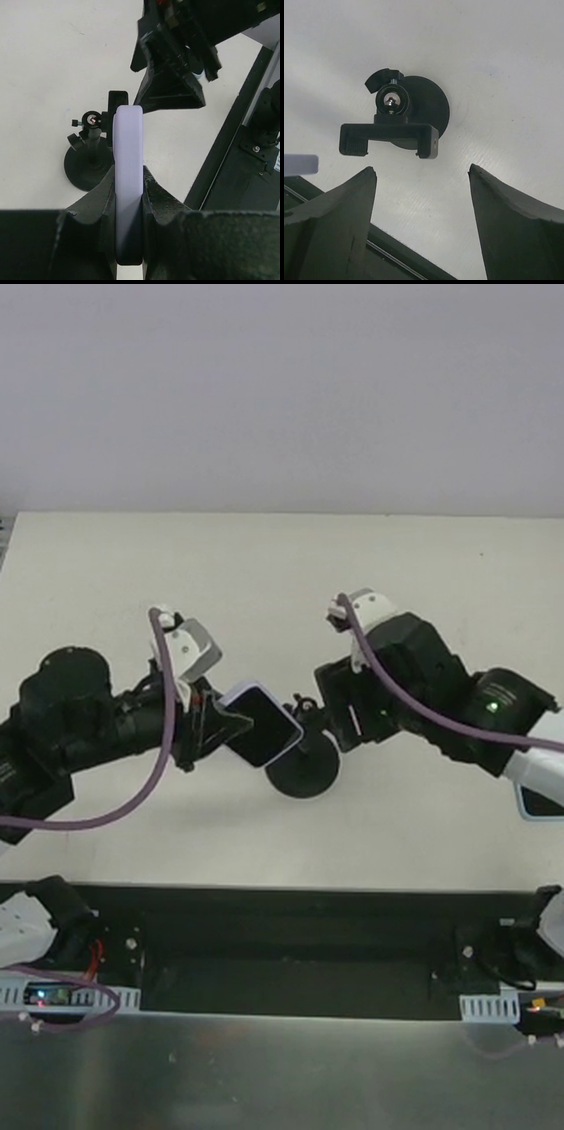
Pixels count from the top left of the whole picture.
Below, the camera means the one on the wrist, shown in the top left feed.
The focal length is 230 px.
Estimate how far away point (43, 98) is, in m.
0.49
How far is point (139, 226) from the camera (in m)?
0.10
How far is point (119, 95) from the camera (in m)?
0.28
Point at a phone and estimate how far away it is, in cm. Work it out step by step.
Location: (129, 146)
Endpoints: (128, 105), (128, 265)
Apparent span = 265 - 105 = 160 px
Actual span ≈ 7.0 cm
Distance = focal length × actual span / apparent span = 230 × 7.0 / 160 = 10.1 cm
